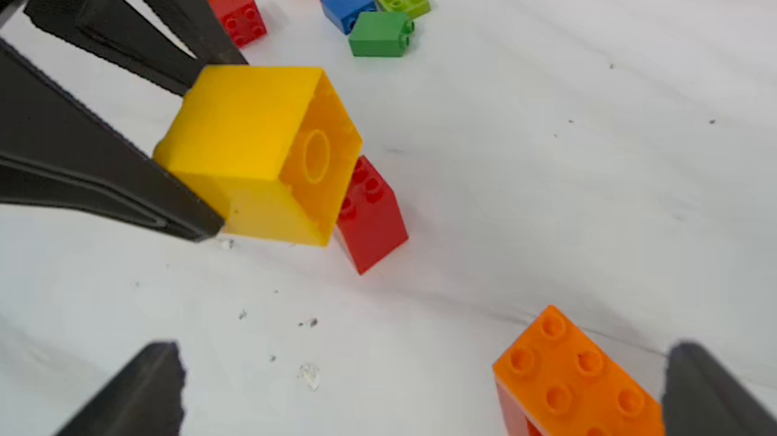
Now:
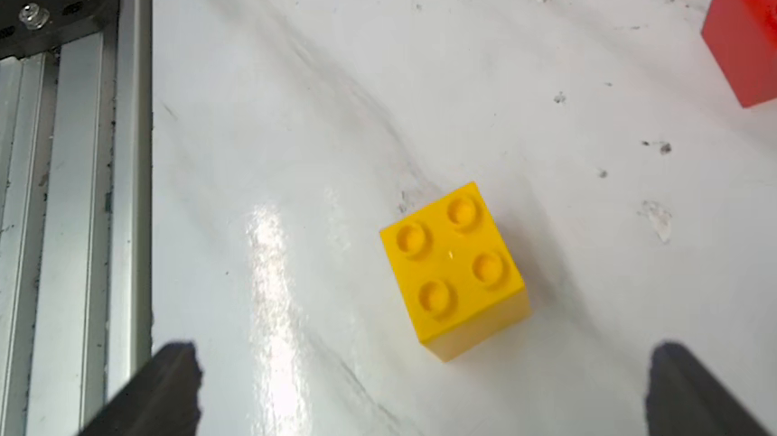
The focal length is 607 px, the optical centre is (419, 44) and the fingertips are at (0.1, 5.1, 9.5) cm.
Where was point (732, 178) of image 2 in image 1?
[356, 326]
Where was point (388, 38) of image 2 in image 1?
[112, 317]
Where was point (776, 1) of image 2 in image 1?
[340, 200]
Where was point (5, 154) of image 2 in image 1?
out of view
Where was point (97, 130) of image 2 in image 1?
out of view
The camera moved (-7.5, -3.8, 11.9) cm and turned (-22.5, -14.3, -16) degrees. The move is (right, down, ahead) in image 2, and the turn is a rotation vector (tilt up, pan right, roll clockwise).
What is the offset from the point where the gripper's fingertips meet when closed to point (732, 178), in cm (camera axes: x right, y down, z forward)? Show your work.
Same point in image 1: (356, 326)
Lens distortion: small
Corrected for the turn = (356, 326) rotated by (22.5, 14.3, 16) degrees = (470, 66)
Disparity in x = 470 − 732 = -262 px
Pixels from centre = 470 − 419 = 51 px
Depth = (focal length × move right − pixels from centre × move ahead) ÷ disparity = (607 × (-7.5) − 51 × 11.9) ÷ (-262) = (-4552.5 − 606.9) ÷ (-262) = -5159.4 ÷ (-262) = 19.7 cm
Right of the camera ≈ 10.2 cm
Down from the camera ≈ 4.1 cm
Offset = (right, down, depth) − fingertips = (10.2, 4.1, 19.7) − (0.1, 5.1, 9.5) = (10.1, -1.0, 10.2) cm
Between the fingers? no
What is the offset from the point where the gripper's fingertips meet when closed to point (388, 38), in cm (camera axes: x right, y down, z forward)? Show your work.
Same point in image 1: (112, 317)
Lens distortion: small
Corrected for the turn = (112, 317) rotated by (22.5, 14.3, 16) degrees = (275, -8)
Disparity in x = 275 − 388 = -113 px
Pixels from centre = 275 − 419 = -144 px
Depth = (focal length × move right − pixels from centre × move ahead) ÷ disparity = (607 × (-7.5) − (-144) × 11.9) ÷ (-113) = (-4552.5 − (-1713.6)) ÷ (-113) = -2838.9 ÷ (-113) = 25.1 cm
Right of the camera = (x − centre x) × depth ÷ focal length = (388 − 419) × 25.1 ÷ 607 = -1.3 cm
Down from the camera = (y − centre y) × depth ÷ focal length = (38 − 44) × 25.1 ÷ 607 = -0.2 cm
Offset = (right, down, depth) − fingertips = (-1.3, -0.2, 25.1) − (0.1, 5.1, 9.5) = (-1.4, -5.3, 15.6) cm
Between the fingers? no
